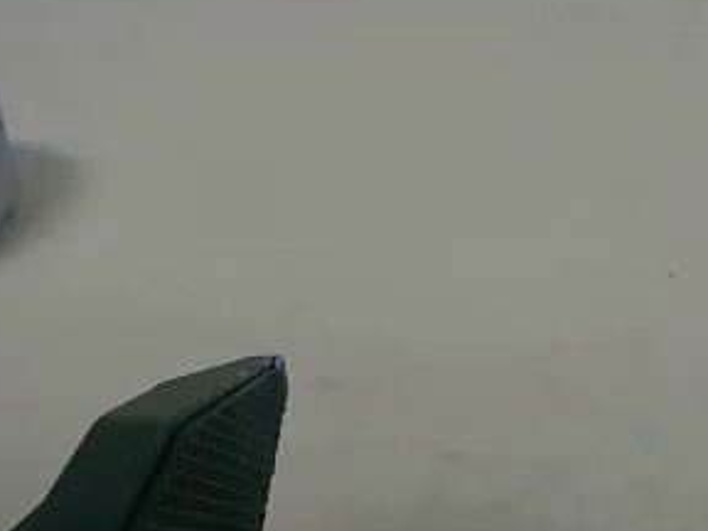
Which one is more distant from the lens: the surface at x=8, y=215 or the surface at x=537, y=448? The surface at x=8, y=215 lies farther out.
Which one is more distant from the lens: the surface at x=492, y=463 or the surface at x=232, y=325? The surface at x=232, y=325 lies farther out.
Which one is more distant from the lens: the surface at x=696, y=527 or the surface at x=1, y=151? The surface at x=1, y=151 lies farther out.
How far would I have to move to get from the surface at x=537, y=448 to the surface at x=492, y=463 in a straight line? [mm] Roughly is fine. It comes to 9 mm.
What's the distance between the surface at x=8, y=215 and the surface at x=696, y=527? [mm] Roughly is fine. roughly 184 mm
